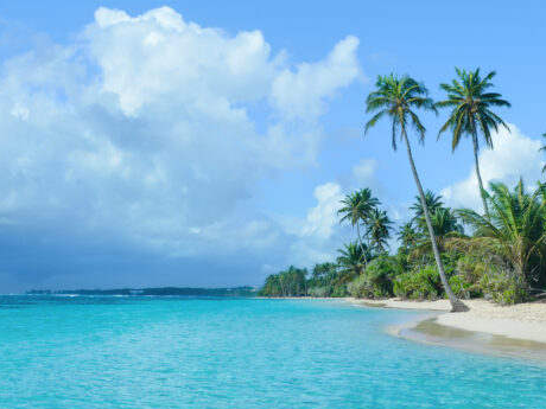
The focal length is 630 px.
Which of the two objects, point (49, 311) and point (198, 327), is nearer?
point (198, 327)

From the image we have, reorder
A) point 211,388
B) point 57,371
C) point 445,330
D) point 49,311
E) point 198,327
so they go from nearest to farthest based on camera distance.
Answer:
point 211,388, point 57,371, point 445,330, point 198,327, point 49,311

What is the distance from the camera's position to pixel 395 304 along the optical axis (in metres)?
65.6

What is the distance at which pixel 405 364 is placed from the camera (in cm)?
1580

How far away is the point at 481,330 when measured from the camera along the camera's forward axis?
2514 centimetres

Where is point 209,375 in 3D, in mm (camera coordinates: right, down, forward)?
(-1433, 4132, 15534)

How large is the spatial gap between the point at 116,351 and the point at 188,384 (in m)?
8.99

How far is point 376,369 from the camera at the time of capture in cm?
1510

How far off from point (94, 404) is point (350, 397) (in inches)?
181

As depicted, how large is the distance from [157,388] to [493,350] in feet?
32.8

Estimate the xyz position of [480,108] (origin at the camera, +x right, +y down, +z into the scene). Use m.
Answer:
(14.29, -6.62, 41.29)

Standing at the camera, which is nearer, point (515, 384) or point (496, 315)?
point (515, 384)

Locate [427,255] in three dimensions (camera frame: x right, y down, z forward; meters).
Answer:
(16.62, 5.43, 64.67)

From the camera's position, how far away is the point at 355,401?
36.1ft

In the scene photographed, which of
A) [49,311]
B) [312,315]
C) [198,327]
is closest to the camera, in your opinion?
[198,327]

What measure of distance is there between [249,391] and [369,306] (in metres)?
56.4

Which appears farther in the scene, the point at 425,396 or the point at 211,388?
the point at 211,388

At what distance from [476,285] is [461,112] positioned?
40.3ft

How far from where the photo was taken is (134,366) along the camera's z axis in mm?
17658

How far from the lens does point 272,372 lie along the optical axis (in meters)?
15.5

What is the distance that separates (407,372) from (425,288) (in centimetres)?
4816

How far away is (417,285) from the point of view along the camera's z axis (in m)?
61.7

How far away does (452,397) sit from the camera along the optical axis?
1093cm
